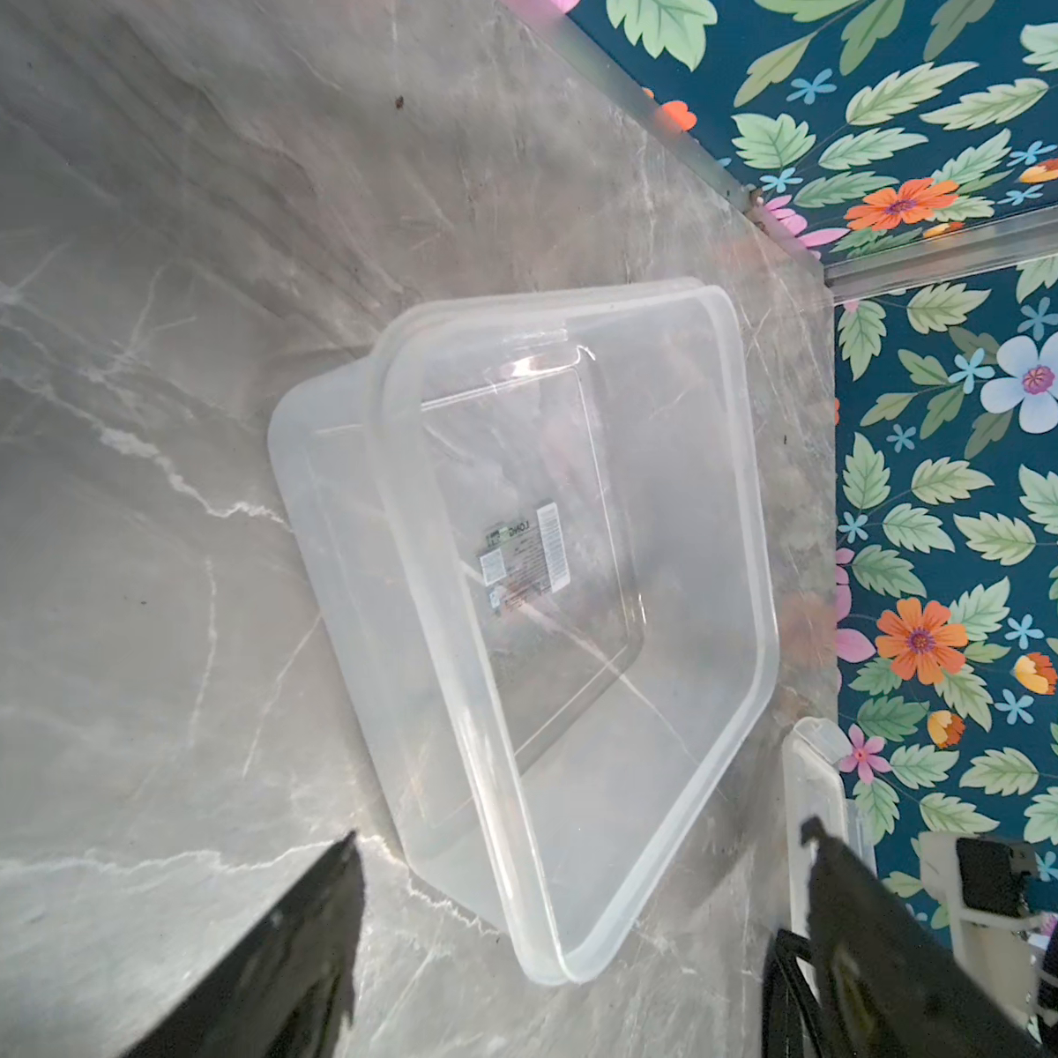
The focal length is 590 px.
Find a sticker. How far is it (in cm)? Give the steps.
Pixel: (524, 560)
Opposite edges: (511, 523), (538, 595)
Span in the image = √((538 − 511)² + (595 − 523)²) = 77 px
True span ≈ 3.1 cm
Depth = focal length × true span / span in the image = 590 × 3.1 / 77 = 23.8 cm
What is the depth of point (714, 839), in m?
0.38
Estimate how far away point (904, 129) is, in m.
0.40
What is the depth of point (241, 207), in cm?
15.8
